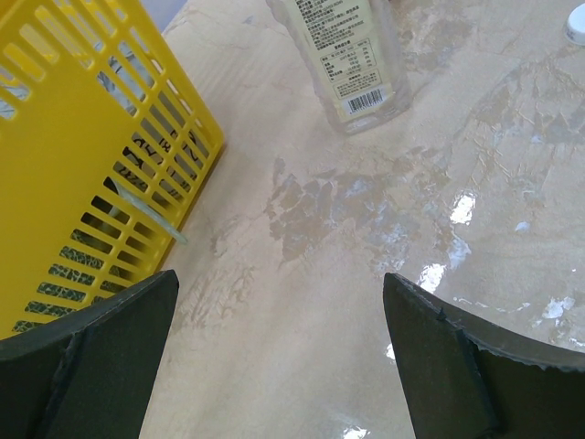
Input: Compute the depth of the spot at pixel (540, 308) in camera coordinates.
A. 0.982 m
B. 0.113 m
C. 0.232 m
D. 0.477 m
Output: C
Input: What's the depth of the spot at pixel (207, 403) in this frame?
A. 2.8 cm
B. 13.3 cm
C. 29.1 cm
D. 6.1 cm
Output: C
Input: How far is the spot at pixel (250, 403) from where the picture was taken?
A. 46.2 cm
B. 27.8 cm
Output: B
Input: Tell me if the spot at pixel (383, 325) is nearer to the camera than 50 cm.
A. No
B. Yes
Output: B
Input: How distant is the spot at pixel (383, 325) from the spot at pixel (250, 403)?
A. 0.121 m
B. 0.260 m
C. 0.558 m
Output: A
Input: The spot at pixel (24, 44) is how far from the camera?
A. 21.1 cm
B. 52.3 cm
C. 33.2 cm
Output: A
